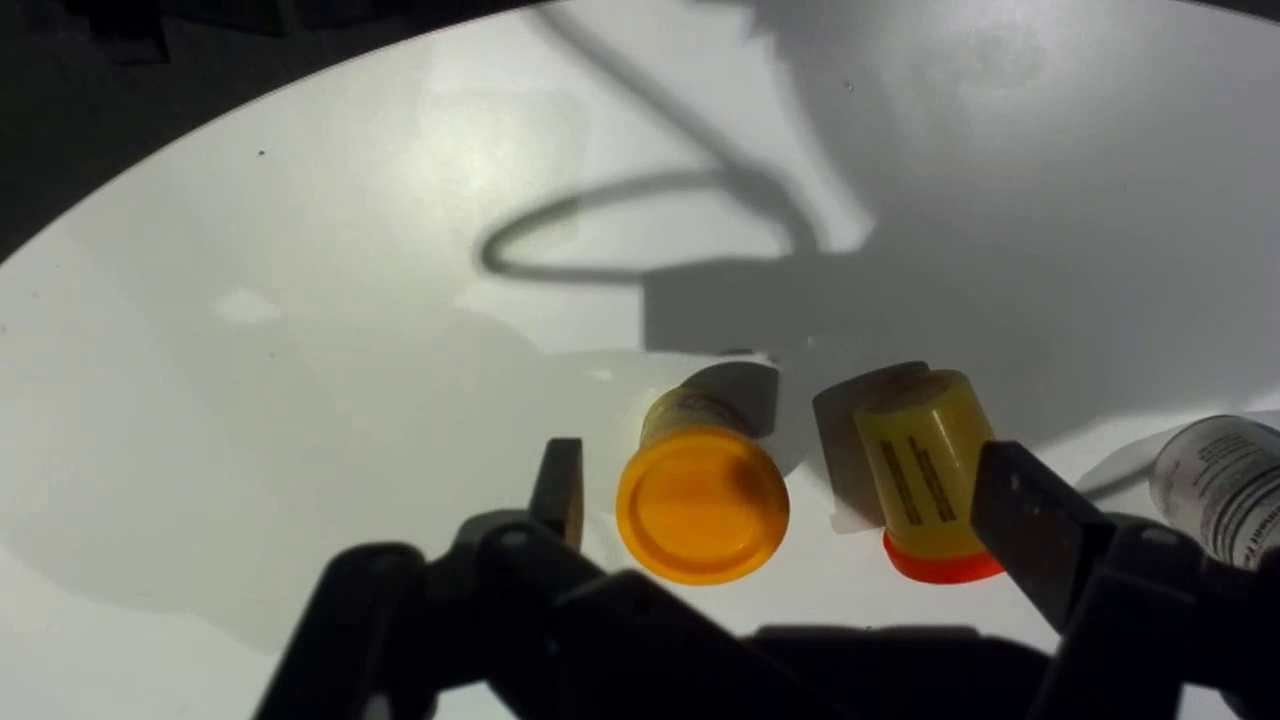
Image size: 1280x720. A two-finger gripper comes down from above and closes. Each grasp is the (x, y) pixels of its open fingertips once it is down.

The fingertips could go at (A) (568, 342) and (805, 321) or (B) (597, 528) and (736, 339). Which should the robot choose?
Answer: B

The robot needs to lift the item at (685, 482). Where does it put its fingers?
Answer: [[587, 470], [809, 451]]

